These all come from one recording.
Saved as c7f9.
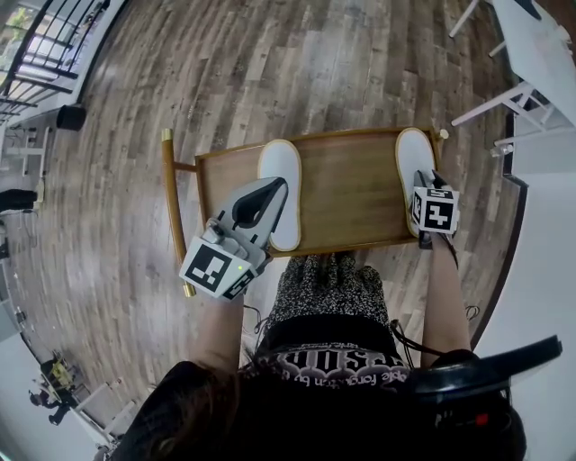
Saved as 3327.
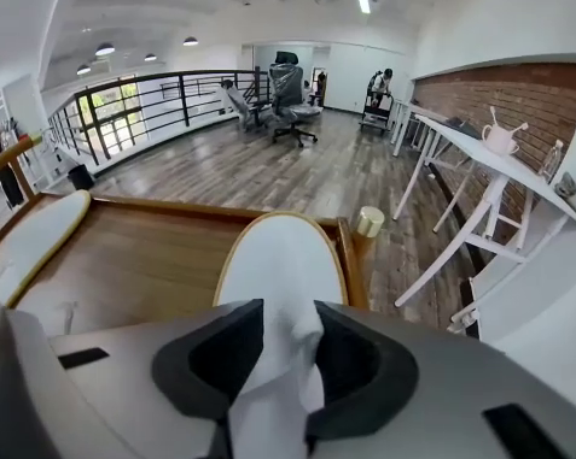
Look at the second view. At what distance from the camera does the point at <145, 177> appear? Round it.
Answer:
153 centimeters
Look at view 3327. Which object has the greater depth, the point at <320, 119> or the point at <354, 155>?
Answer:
the point at <320, 119>
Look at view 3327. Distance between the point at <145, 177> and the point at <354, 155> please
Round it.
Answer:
245 centimeters
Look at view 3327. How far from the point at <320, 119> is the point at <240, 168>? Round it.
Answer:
298 centimeters
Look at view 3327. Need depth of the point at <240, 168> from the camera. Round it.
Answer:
172 centimeters
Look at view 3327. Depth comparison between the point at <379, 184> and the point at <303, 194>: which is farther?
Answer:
the point at <379, 184>
